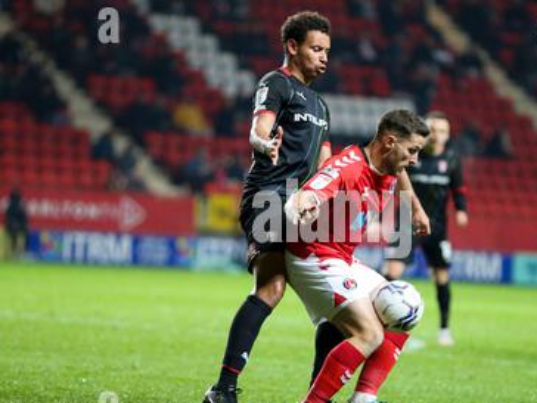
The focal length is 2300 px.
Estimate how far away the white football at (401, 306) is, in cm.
1212.5
